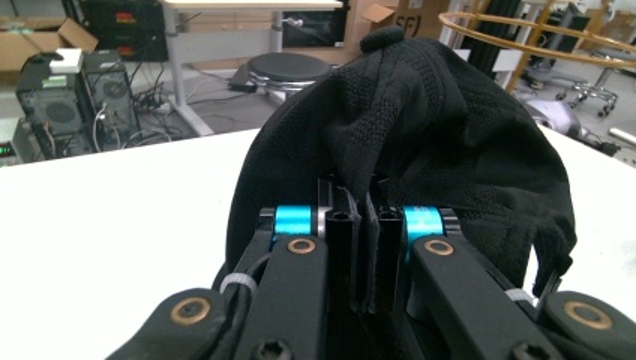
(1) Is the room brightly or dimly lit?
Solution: brightly lit
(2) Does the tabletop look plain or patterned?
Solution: plain
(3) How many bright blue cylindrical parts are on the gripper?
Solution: two
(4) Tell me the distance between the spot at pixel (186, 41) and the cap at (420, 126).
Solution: Close to 1.8 metres.
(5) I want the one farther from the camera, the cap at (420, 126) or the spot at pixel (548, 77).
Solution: The more distant is the spot at pixel (548, 77).
